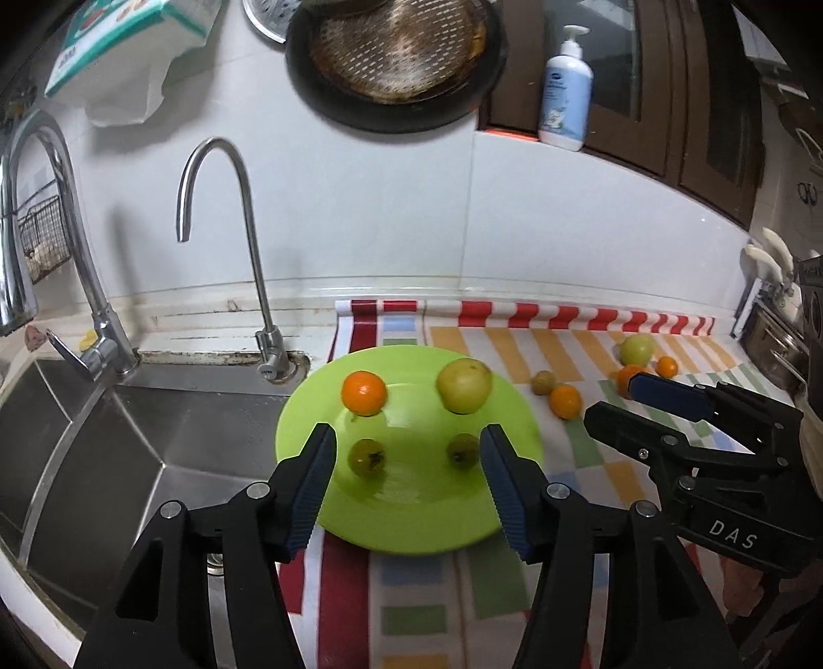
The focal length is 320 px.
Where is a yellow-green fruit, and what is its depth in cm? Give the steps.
Pixel: (464, 382)
Edge pixels: (441, 396), (491, 374)
Span in the image = sqrt((491 - 441)^2 + (396 - 374)^2) = 55 px
Actual span ≈ 4.8 cm
Distance from the camera = focal length * actual span / span in the image = 320 * 4.8 / 55 = 27.9 cm
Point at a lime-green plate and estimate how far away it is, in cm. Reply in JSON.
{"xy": [424, 505], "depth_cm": 20.9}
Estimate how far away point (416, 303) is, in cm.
38.0
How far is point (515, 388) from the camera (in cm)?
29.2
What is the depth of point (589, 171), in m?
0.304
